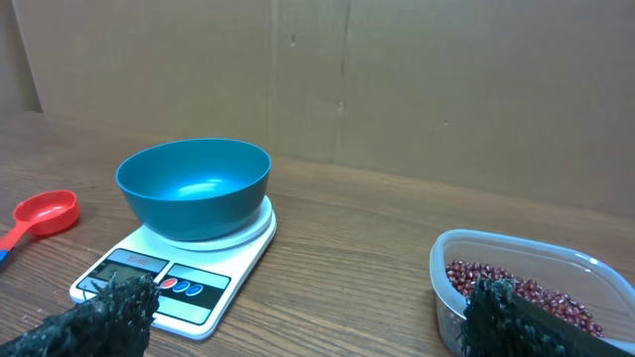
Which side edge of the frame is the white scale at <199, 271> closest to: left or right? left
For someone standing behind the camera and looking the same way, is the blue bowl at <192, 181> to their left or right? left
